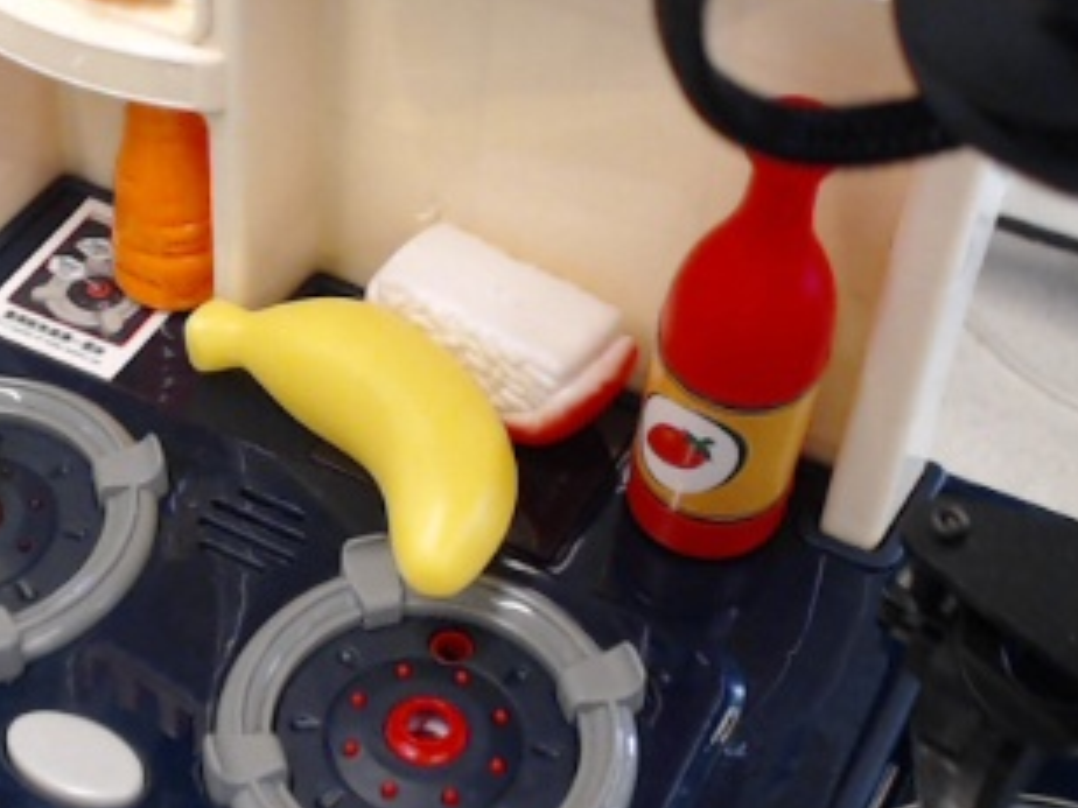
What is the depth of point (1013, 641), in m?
0.327
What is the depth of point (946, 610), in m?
0.331
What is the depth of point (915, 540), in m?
0.318
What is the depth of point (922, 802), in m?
0.354
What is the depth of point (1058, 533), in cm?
31.7
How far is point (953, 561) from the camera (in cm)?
31.6
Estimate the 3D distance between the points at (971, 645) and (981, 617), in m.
0.005
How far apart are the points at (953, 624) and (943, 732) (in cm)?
1.9
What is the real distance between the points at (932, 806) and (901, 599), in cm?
4.2
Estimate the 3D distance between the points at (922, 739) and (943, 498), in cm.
4.2
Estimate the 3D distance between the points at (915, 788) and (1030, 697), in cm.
3.3
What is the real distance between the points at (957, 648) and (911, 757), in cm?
2.9
